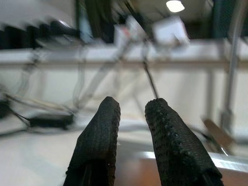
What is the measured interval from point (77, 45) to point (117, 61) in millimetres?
127

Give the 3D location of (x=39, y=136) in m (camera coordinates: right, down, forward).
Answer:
(-0.234, 0.125, 0.423)

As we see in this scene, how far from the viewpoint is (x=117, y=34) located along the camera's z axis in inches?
18.64

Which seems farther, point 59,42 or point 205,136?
point 59,42

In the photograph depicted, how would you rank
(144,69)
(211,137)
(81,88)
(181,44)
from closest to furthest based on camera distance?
1. (211,137)
2. (181,44)
3. (144,69)
4. (81,88)

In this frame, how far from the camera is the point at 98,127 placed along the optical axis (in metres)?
0.067

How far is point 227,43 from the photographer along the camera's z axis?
0.335m

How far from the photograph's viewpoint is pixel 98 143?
0.061 meters

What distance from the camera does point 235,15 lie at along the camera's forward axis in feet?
0.967

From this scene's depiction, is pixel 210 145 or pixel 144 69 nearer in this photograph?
pixel 210 145

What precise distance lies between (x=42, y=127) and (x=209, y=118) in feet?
1.551

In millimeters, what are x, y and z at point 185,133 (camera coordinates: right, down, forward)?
(25, 18, 64)

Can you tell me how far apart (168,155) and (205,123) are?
0.993 feet

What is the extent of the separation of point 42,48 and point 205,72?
1.590 feet

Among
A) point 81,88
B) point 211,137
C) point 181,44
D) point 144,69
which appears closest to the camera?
point 211,137

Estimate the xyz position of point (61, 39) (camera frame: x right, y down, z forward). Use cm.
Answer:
(-17.5, -14.3, 42.7)

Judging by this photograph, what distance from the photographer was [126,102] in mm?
461

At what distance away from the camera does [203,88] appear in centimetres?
39.3

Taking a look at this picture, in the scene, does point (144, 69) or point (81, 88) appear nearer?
point (144, 69)

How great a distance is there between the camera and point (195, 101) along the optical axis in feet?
1.324

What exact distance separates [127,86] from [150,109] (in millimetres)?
361

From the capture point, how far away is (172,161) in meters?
0.061
